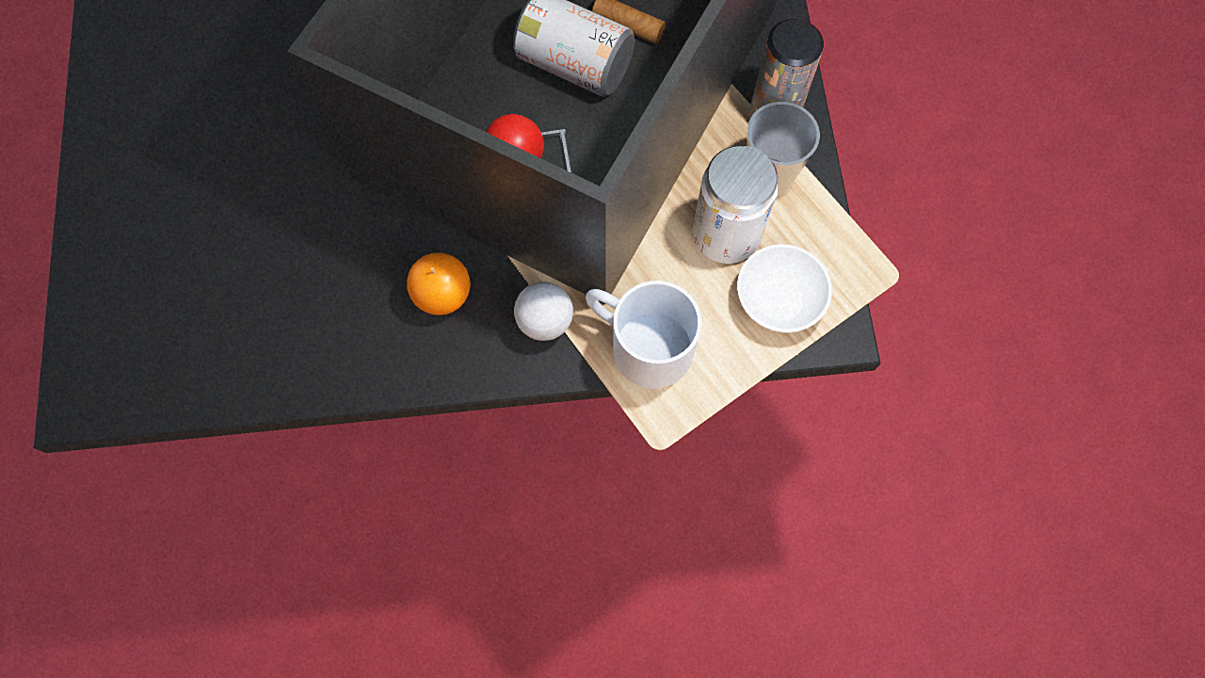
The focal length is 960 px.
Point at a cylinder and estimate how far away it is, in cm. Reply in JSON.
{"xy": [631, 19], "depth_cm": 104.1}
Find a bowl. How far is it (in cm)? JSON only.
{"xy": [784, 288], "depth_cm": 96.4}
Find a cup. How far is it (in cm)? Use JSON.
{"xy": [784, 138], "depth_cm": 97.8}
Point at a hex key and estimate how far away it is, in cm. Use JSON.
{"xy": [563, 145], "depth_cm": 101.2}
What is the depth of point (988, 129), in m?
1.817
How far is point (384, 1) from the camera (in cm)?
88.4
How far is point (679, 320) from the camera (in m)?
0.946
